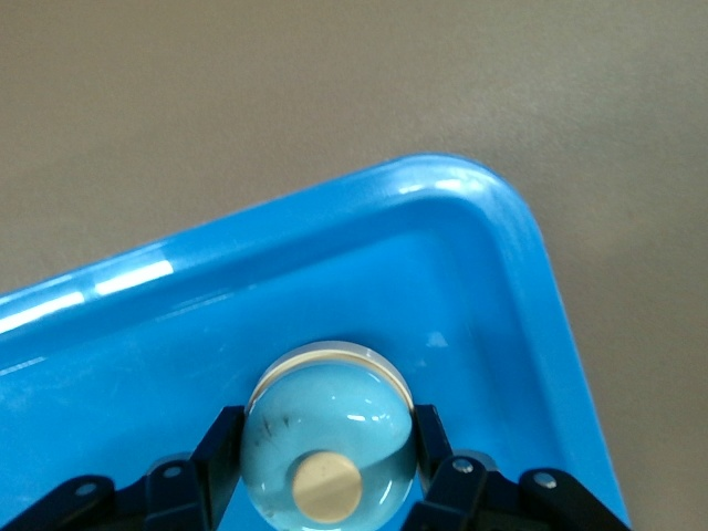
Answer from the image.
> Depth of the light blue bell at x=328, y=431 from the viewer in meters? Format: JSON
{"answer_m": 0.124}
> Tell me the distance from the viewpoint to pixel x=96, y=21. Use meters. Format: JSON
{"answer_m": 0.162}
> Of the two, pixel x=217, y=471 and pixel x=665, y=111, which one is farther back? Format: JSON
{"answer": "pixel x=665, y=111"}
